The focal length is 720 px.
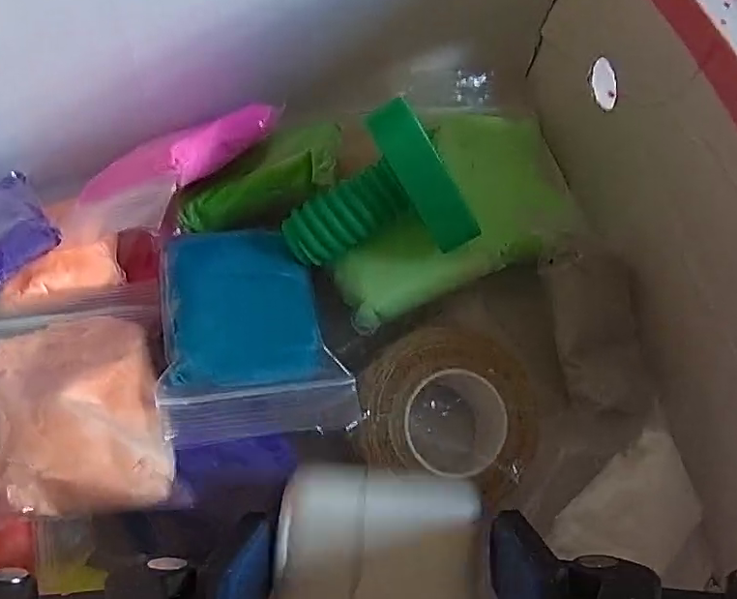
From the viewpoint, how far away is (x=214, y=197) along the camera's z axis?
0.676 feet

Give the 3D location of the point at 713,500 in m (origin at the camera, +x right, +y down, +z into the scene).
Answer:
(0.104, 0.059, 0.194)

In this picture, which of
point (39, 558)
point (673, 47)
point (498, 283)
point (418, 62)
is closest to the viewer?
point (39, 558)

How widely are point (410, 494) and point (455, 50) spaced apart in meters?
0.156

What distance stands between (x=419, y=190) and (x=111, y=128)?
0.327ft

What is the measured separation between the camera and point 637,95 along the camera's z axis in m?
0.199

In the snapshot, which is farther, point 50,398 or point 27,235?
point 27,235

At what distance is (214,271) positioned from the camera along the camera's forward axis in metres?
0.191

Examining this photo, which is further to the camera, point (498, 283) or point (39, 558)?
point (498, 283)

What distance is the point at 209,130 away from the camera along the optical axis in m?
0.197

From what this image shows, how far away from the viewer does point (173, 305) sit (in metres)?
0.182

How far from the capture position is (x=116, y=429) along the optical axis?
0.156 meters

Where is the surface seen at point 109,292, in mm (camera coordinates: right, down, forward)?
(-72, -3, 193)

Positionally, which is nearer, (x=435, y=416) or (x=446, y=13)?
(x=435, y=416)

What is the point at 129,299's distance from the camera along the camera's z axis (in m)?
0.194

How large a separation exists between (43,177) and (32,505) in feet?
0.380

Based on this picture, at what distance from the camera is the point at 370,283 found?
0.195 metres

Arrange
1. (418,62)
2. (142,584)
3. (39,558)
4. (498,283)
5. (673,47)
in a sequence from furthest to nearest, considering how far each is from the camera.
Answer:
(418,62)
(498,283)
(673,47)
(39,558)
(142,584)

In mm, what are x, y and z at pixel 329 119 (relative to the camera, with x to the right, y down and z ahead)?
(-12, -55, 217)

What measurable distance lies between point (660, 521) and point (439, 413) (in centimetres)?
7.1

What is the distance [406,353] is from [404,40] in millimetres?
104

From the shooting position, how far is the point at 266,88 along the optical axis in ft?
0.721

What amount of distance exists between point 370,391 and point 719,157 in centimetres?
10.9
